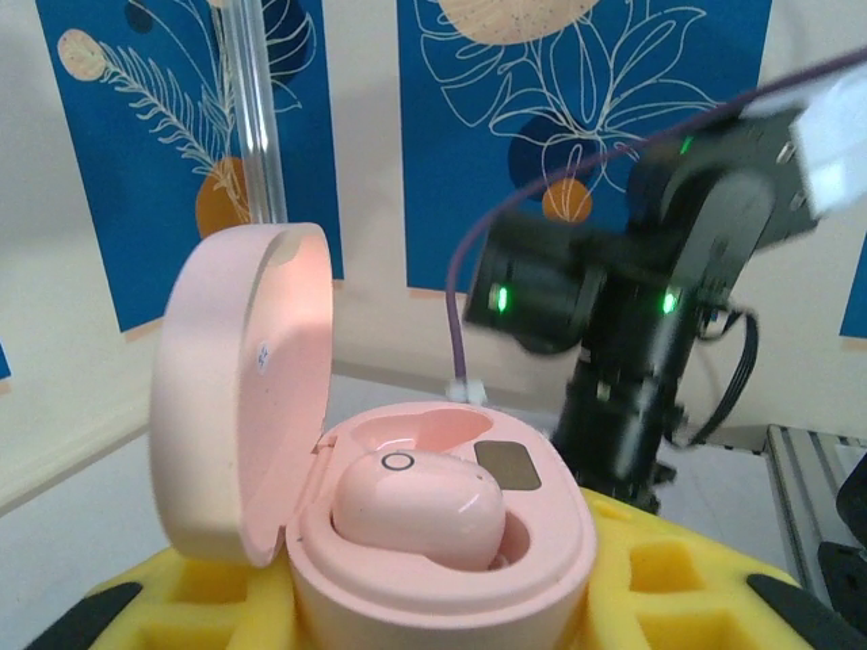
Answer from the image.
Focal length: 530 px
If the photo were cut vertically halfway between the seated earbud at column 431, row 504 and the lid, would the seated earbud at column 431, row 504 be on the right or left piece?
right

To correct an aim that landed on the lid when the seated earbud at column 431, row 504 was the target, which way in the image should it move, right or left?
right

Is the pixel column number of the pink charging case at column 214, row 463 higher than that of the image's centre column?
no

